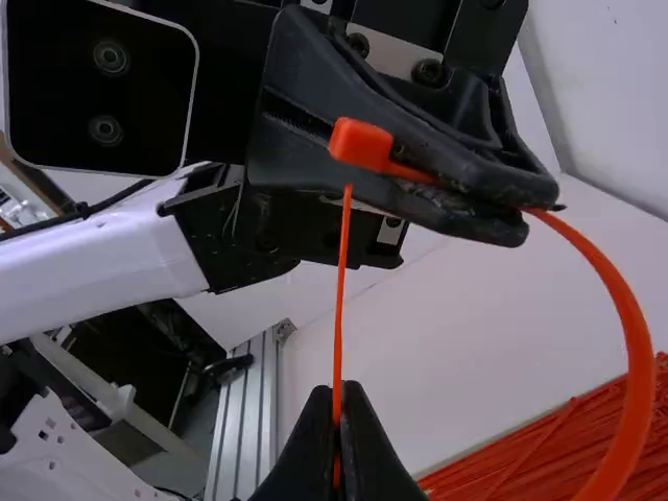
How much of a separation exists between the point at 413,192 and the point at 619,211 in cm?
72.5

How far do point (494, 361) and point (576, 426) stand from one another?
134 millimetres

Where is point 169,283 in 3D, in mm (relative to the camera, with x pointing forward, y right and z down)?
(222, -90, 15)

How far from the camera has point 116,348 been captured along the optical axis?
6.303 feet

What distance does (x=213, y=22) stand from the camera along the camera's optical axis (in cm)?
11.7

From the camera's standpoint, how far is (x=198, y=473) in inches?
47.06

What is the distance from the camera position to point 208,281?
222 millimetres

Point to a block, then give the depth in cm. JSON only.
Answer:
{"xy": [361, 140], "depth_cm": 6.1}

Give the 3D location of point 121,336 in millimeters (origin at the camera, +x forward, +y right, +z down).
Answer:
(1961, -1031, 392)

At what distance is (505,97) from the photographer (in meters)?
0.103

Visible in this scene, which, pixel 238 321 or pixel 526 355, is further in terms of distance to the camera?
pixel 238 321

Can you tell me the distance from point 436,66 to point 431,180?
62 millimetres

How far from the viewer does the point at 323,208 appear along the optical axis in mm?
135

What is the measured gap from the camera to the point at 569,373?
489 millimetres

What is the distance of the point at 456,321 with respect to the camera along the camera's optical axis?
0.649m

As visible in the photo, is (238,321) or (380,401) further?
(238,321)

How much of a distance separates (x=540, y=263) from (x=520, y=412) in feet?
0.853

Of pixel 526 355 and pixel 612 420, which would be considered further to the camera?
pixel 526 355
